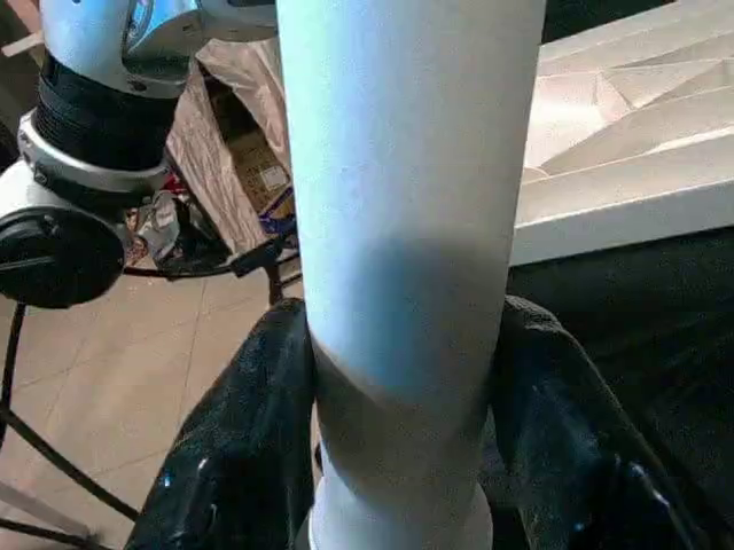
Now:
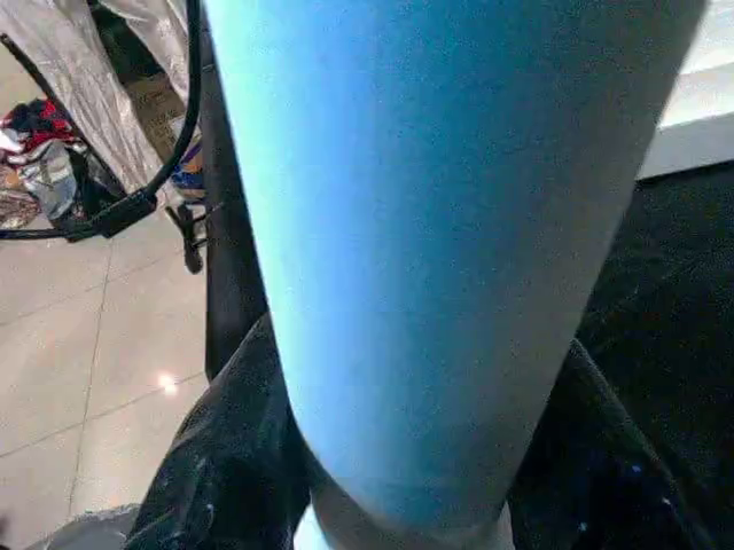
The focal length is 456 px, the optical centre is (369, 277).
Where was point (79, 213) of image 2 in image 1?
[179, 255]
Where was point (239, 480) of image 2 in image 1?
on the gripper
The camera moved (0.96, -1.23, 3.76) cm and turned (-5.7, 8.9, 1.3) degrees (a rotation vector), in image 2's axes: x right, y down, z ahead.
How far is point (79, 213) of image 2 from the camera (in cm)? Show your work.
Match in image 1: (179, 255)
Lens distortion: small
With the camera's turn undone = (179, 255) rotated by (5.7, -8.9, -1.3) degrees = (86, 211)
Parallax in x = 86 − 79 = 7 px, too small to triangulate
Estimated depth ≈ 156.6 cm
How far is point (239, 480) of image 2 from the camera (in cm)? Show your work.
Match in image 1: it moves with the camera, so can't triangulate
Estimated depth ≈ 5.9 cm
